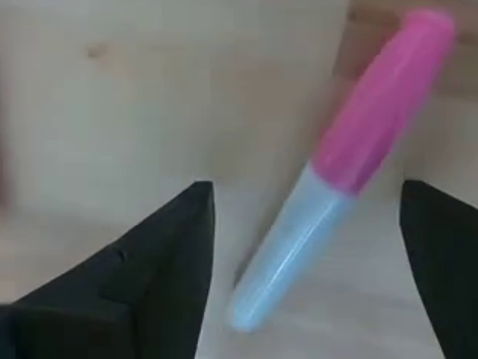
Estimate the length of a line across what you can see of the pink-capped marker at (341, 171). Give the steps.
Actual size ≈ 1.2 cm
Edge pixels: (314, 153), (363, 186)
Size in the image = √((363 - 314)² + (186 - 153)²) = 59 px
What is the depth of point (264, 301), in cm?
11.5
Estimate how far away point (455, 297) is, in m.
0.08
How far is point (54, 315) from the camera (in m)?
0.04
